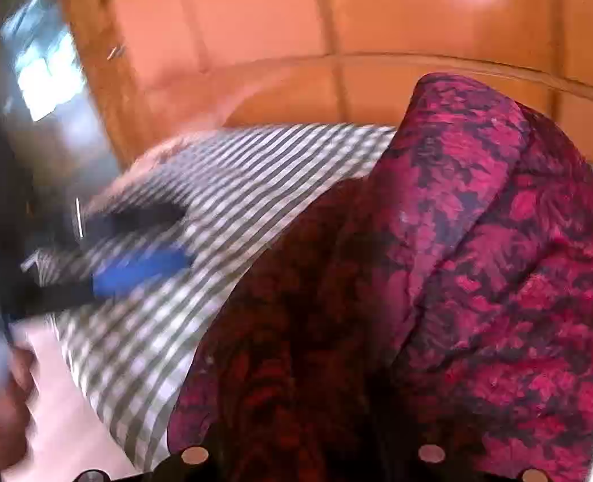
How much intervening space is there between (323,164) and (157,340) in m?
0.350

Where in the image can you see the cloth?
(473, 292)

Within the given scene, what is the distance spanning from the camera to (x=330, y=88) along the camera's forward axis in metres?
0.631

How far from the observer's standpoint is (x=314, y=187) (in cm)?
47.3

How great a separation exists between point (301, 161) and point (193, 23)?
494 millimetres

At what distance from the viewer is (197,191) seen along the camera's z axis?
53.8cm

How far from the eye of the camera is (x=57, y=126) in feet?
8.456

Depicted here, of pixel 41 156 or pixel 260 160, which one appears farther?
pixel 41 156

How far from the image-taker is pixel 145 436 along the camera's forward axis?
0.217m

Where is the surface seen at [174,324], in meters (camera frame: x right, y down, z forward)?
(-0.114, 0.075, 0.307)

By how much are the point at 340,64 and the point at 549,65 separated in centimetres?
35.9

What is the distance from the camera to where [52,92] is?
7.987 ft

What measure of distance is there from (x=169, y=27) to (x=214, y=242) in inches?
27.39

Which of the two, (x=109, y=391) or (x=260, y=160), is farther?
(x=260, y=160)

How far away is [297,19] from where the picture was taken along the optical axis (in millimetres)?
565

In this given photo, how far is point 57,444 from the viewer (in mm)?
901

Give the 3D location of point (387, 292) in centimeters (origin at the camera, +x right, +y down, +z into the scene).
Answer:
(3.2, 1.8, 12.1)

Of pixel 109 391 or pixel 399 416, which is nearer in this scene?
pixel 399 416
